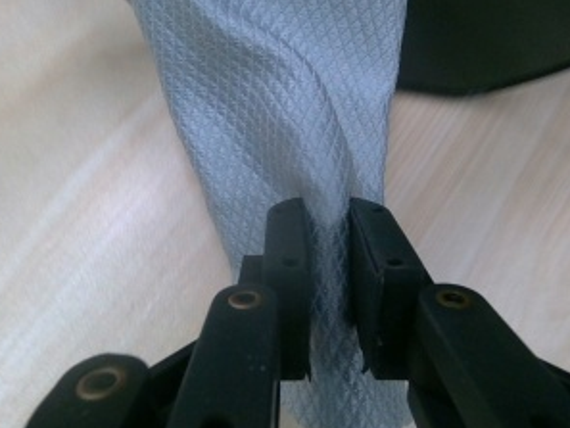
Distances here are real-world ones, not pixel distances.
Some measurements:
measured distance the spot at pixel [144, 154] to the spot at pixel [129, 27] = 47 mm
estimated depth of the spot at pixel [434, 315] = 65 mm
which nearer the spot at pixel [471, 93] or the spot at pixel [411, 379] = The spot at pixel [411, 379]
